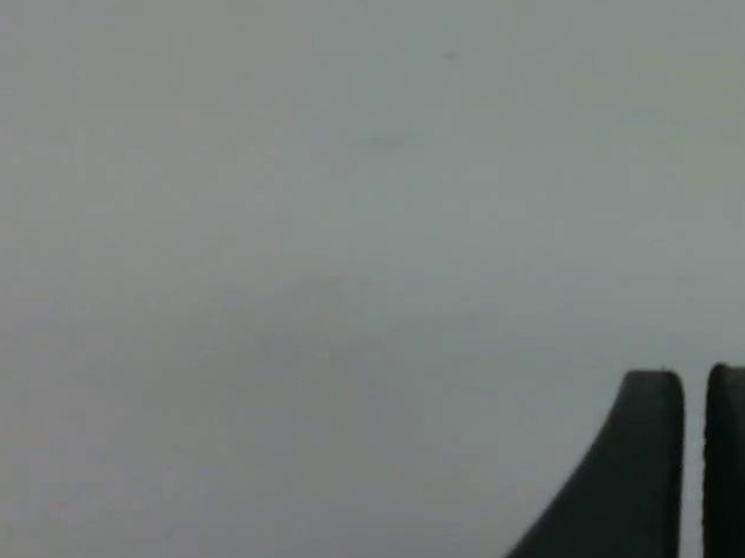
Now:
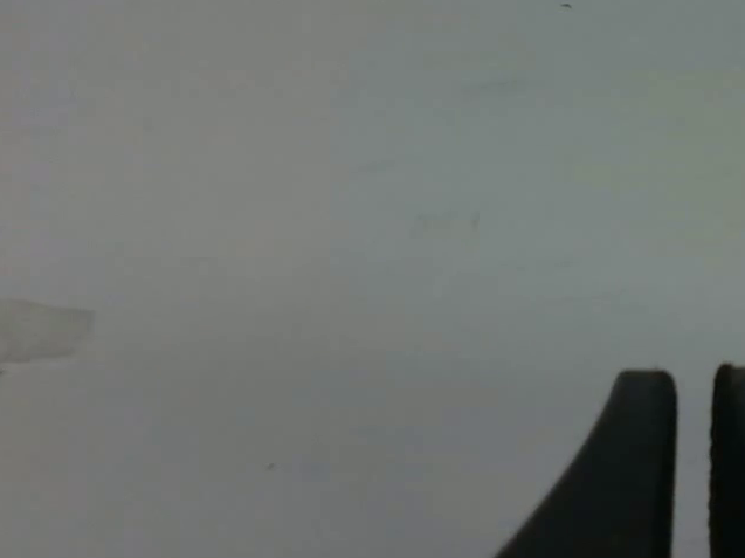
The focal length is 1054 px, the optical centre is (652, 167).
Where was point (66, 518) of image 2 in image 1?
out of view
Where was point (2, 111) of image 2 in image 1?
out of view
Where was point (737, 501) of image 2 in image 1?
on the gripper
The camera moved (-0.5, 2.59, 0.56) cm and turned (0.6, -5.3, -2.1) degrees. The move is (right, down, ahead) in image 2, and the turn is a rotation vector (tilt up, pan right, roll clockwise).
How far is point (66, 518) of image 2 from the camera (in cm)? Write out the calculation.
Match in image 1: out of view, so can't triangulate
Depth by eye ≈ 22.6 cm
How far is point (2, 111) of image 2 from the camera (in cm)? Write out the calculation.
Match in image 1: out of view, so can't triangulate
Depth by eye ≈ 31.4 cm
